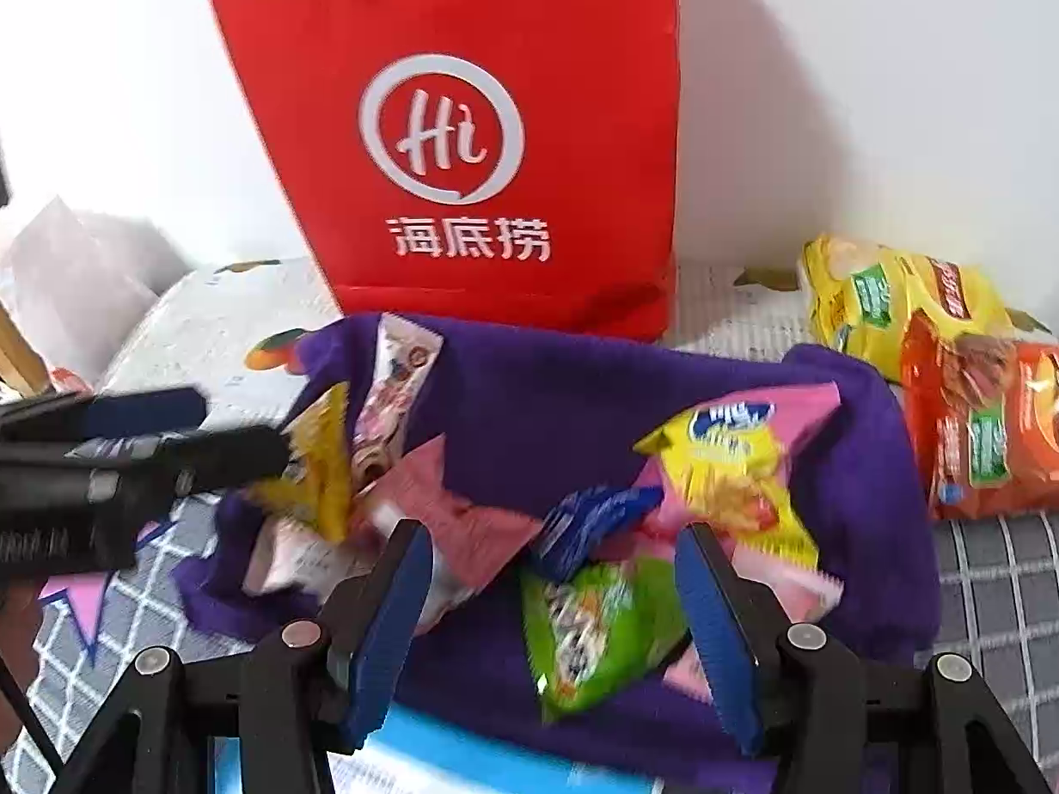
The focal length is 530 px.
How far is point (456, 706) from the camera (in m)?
0.199
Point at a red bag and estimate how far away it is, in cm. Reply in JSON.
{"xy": [459, 74], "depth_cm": 20.2}
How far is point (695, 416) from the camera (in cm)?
23.4
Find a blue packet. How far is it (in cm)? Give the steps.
Pixel: (588, 516)
Edge pixels: (531, 568), (628, 487)
Apparent size = √((628 − 531)² + (568 − 487)²) = 126 px
Physical size ≈ 5.6 cm
Distance = focal length × physical size ÷ apparent size = 530 × 5.6 ÷ 126 = 23.6 cm
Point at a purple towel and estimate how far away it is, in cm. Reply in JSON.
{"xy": [541, 415], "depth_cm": 29.8}
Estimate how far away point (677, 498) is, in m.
0.218
